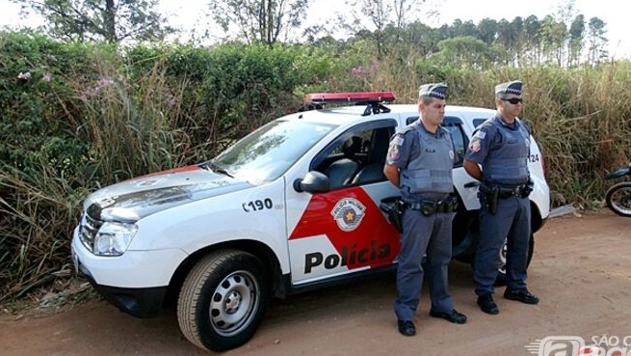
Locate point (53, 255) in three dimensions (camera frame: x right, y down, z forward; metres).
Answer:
(-2.54, 0.75, 4.76)

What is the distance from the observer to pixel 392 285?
4.59 m

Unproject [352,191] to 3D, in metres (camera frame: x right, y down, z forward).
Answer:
(0.28, 0.10, 3.68)

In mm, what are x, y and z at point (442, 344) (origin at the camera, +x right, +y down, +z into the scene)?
(901, 1180, 3419)

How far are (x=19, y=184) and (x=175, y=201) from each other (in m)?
2.49

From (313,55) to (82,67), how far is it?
12.7ft

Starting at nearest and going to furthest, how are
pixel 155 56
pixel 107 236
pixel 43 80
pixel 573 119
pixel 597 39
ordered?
pixel 107 236
pixel 43 80
pixel 155 56
pixel 573 119
pixel 597 39

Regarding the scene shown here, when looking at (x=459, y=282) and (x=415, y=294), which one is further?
(x=459, y=282)

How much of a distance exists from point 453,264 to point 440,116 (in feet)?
7.38

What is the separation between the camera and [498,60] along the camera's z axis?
367 inches

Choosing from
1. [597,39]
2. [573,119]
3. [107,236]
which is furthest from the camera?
[597,39]

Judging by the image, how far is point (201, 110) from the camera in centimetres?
667

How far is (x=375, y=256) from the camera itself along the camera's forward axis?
3.83 metres

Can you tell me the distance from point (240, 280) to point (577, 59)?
898 centimetres

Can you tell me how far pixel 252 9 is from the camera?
1987cm

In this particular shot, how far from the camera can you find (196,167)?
4309mm

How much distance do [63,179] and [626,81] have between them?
9.58 meters

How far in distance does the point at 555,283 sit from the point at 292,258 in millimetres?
2763

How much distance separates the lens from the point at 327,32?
20.0 meters

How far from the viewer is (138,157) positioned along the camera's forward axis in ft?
17.8

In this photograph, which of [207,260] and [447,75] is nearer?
[207,260]

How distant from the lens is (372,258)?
3816 millimetres

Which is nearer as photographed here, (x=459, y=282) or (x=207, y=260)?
(x=207, y=260)
